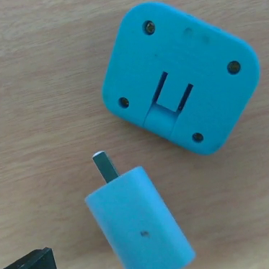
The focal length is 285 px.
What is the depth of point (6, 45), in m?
0.155
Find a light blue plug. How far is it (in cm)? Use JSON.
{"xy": [140, 226], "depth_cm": 10.5}
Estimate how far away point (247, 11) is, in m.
0.165
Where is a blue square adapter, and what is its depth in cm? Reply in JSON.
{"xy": [179, 76], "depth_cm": 12.4}
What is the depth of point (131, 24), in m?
0.118
